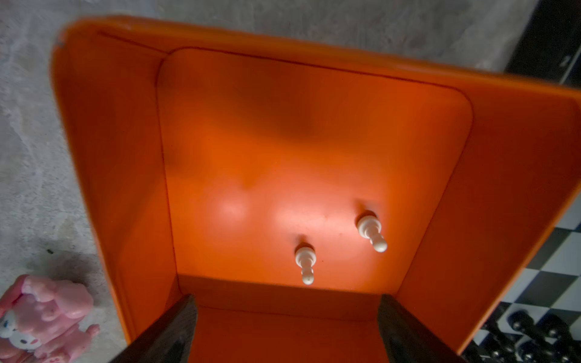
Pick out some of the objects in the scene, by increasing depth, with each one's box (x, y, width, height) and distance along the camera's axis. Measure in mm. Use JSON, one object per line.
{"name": "orange plastic bin", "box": [52, 17, 529, 345], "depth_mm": 135}
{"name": "white chess pawn", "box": [357, 215, 31, 37], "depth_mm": 137}
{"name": "white chess pawn", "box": [295, 247, 21, 38], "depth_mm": 148}
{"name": "black chess piece", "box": [482, 319, 33, 35], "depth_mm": 170}

